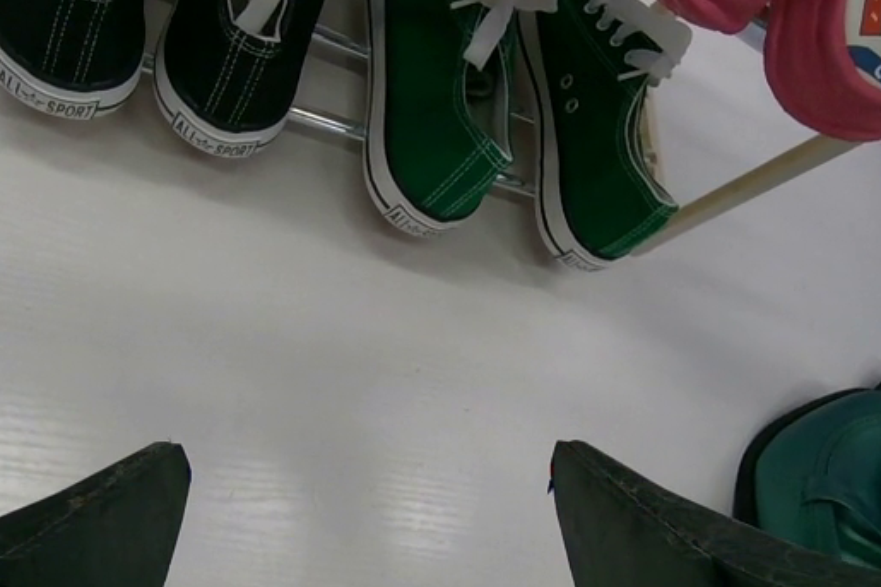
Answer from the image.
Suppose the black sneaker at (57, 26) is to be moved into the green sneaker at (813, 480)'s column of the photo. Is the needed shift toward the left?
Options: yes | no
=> no
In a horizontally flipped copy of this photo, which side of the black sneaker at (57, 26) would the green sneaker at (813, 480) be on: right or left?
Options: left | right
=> left
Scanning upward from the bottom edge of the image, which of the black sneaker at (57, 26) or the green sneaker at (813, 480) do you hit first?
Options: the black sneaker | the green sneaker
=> the green sneaker
